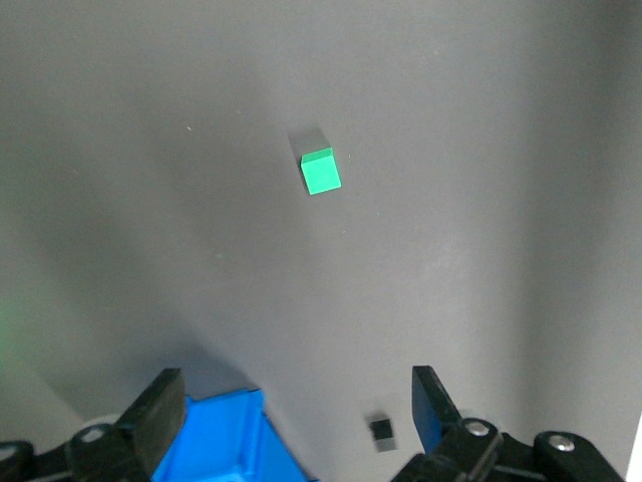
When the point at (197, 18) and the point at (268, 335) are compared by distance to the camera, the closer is the point at (197, 18).
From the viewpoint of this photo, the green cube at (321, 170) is 0.41 m away.
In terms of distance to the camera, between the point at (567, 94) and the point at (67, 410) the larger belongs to the point at (67, 410).
